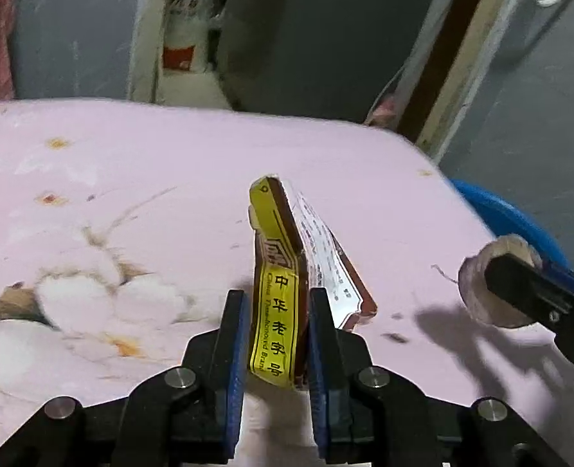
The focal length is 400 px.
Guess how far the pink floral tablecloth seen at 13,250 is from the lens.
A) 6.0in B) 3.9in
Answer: A) 6.0in
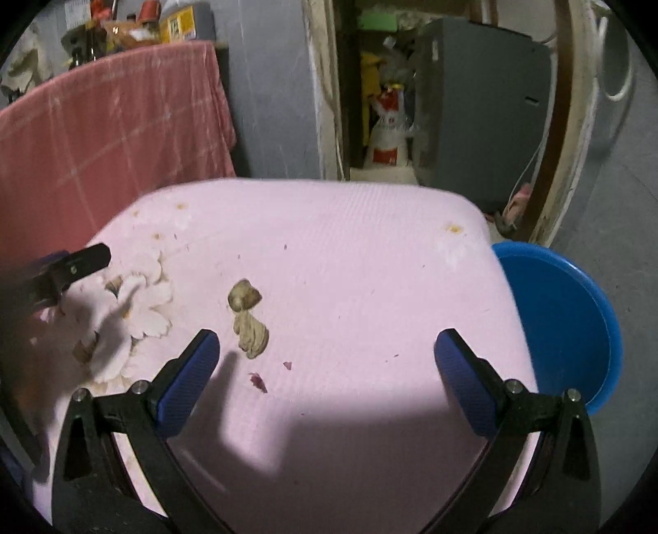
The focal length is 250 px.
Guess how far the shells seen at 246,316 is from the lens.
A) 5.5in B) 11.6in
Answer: A) 5.5in
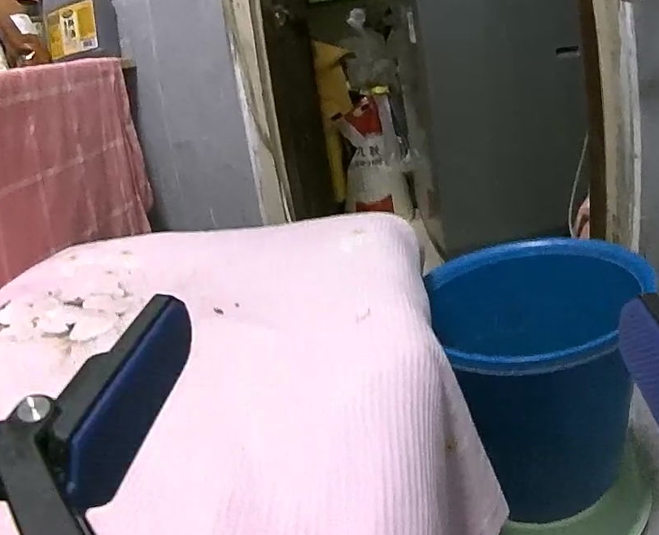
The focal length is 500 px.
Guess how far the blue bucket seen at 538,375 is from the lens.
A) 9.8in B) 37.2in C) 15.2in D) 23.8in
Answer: C) 15.2in
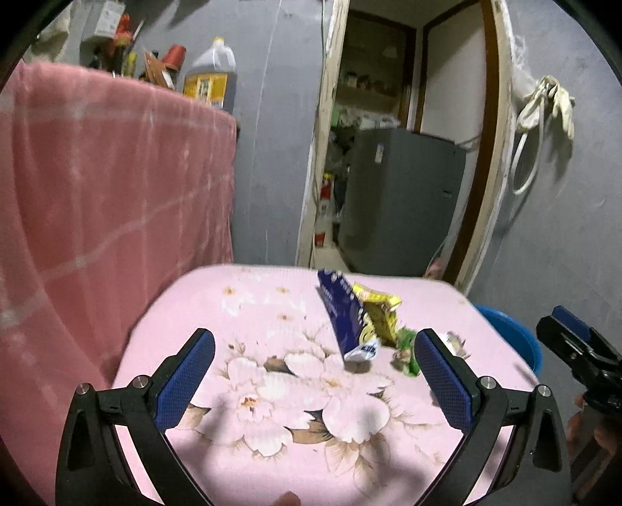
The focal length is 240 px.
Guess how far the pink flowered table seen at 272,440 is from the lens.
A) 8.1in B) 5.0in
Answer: B) 5.0in
